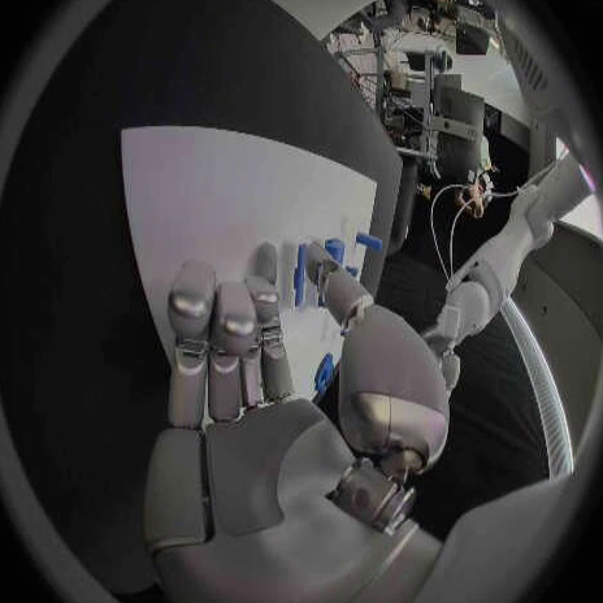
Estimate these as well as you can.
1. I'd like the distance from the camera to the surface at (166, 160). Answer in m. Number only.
0.055
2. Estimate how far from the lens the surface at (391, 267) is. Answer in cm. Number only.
221.2
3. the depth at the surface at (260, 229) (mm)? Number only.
117
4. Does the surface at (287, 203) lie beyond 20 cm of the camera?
Nope.
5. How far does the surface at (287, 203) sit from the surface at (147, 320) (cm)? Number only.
11.7
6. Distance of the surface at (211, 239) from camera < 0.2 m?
Yep.
